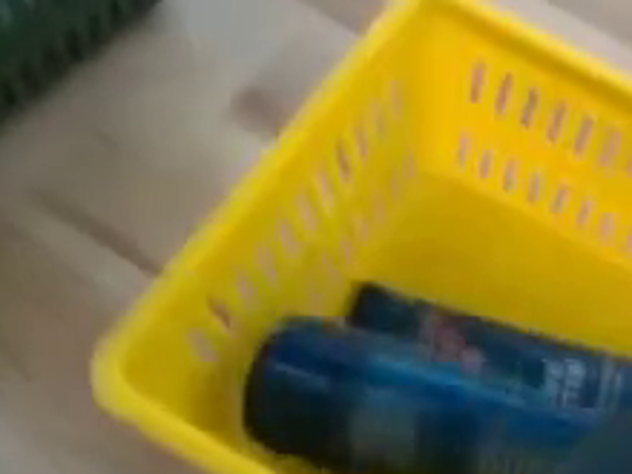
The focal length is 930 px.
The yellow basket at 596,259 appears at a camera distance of 9 in.
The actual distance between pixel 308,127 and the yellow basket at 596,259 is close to 3 in.
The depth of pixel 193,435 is 7 in.
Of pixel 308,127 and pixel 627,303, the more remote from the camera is pixel 627,303.
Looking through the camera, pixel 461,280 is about 9 in away.
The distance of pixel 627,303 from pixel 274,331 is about 4 in.
